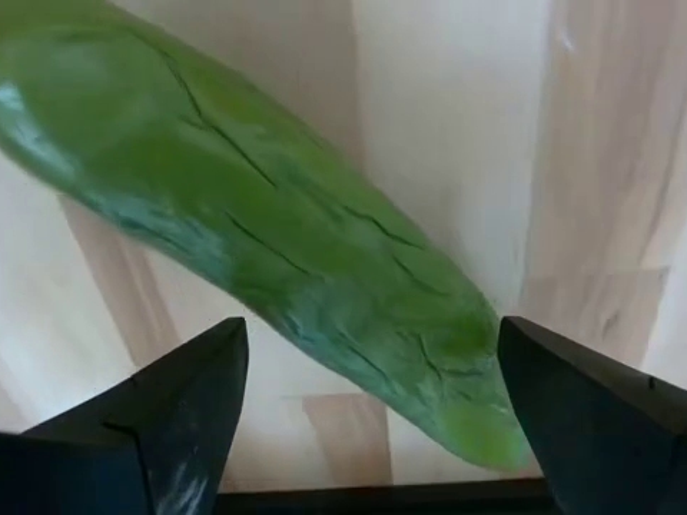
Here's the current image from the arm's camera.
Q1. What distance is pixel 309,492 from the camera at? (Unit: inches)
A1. About 7.8 in.

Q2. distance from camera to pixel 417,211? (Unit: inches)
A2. About 5.1 in.

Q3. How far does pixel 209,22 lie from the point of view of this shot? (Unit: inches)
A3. About 4.0 in.

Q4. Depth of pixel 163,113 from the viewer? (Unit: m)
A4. About 0.076 m.

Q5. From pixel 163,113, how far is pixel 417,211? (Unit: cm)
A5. About 7.3 cm.

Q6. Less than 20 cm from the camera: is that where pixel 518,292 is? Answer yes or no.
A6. Yes.

